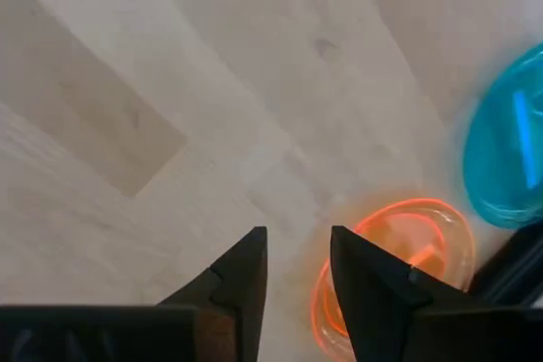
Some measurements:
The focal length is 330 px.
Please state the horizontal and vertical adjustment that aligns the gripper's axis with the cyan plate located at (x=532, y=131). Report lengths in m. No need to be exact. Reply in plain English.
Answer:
Shift 0.21 metres right and 0.00 metres up.
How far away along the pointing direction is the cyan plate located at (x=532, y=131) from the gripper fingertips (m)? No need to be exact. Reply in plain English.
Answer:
Roughly 0.18 metres ahead of the tips.
